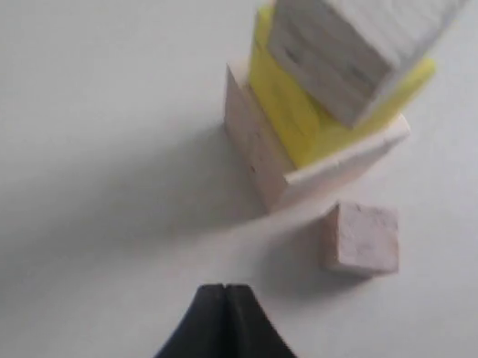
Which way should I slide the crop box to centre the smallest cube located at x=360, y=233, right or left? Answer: right
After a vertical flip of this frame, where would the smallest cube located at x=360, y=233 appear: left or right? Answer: right
